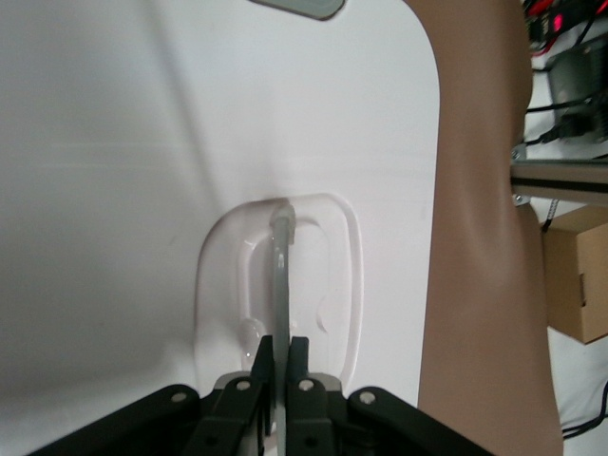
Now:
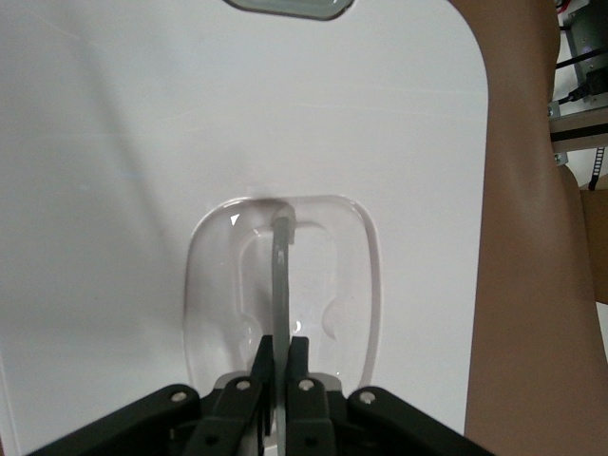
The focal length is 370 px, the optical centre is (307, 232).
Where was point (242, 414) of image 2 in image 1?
on the gripper
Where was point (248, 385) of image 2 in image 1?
on the gripper
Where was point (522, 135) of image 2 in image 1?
[484, 177]
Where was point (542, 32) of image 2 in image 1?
[515, 79]
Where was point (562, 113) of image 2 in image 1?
[529, 156]
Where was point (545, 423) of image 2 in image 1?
[483, 427]
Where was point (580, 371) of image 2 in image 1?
[524, 386]
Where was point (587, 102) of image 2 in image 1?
[558, 144]
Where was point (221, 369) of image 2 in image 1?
hidden
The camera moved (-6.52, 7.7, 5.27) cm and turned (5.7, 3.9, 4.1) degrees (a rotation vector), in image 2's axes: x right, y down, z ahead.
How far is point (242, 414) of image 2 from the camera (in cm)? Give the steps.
Match in image 1: it moves with the camera, so can't triangulate
Depth by eye ≈ 10.0 cm
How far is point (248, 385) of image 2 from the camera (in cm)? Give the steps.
Match in image 1: it moves with the camera, so can't triangulate
Depth by eye ≈ 11.8 cm
